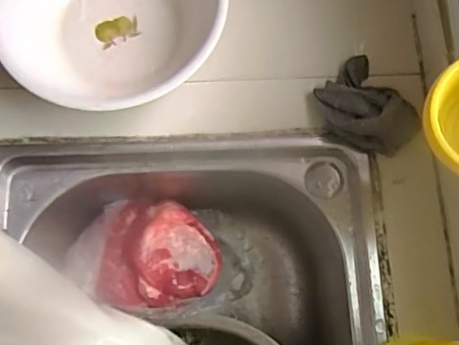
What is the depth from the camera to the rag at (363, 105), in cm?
53.1
